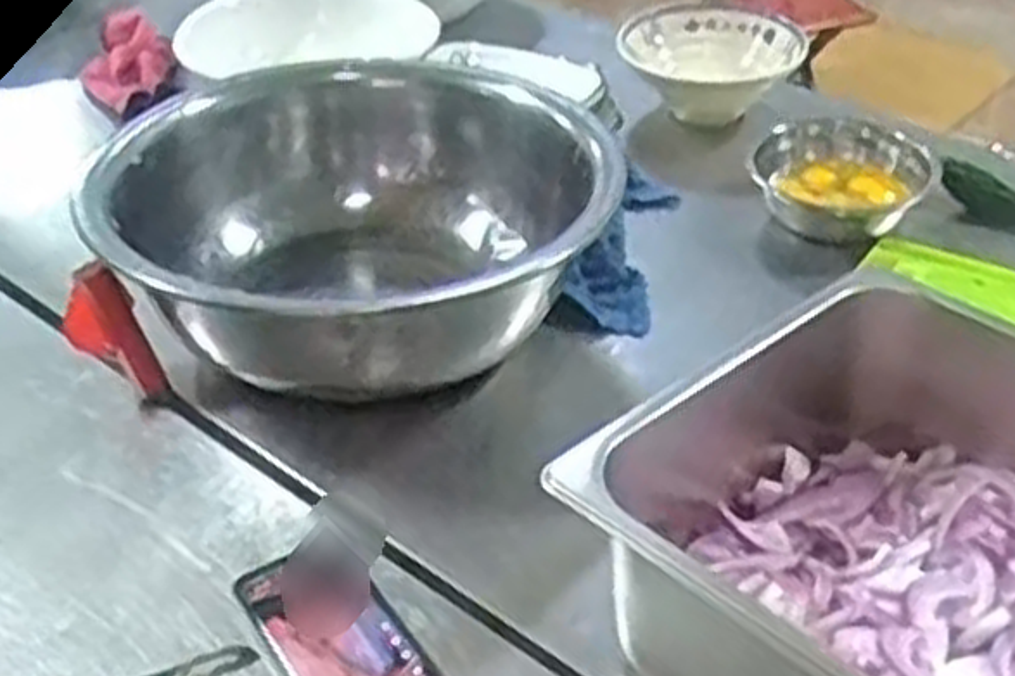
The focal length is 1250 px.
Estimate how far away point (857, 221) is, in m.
1.169
